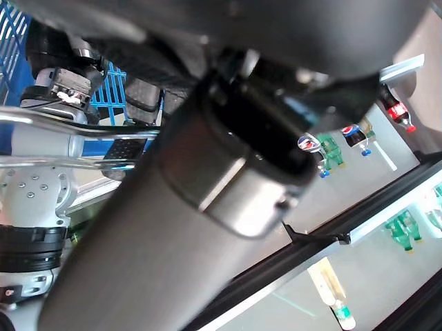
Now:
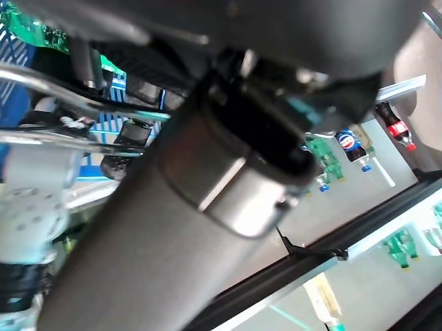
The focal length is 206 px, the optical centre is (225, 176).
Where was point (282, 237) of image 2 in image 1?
[285, 225]
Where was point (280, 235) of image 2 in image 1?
[283, 224]
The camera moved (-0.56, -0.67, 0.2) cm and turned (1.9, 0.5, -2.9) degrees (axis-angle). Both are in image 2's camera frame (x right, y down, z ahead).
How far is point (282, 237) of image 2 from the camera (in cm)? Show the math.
In image 1: (285, 225)
Lens distortion: small
With the camera's turn undone = (285, 225) rotated by (-1.9, -0.5, 2.9) degrees = (281, 235)
Disparity in y = 235 - 237 = -2 px, too small to triangulate
Estimated depth ≈ 77.5 cm
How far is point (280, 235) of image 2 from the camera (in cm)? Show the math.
In image 1: (283, 224)
Lens distortion: small
With the camera's turn undone = (283, 224) rotated by (-1.9, -0.5, 2.9) degrees = (279, 234)
Disparity in x = 279 - 280 = -1 px, too small to triangulate
Estimated depth ≈ 78.0 cm
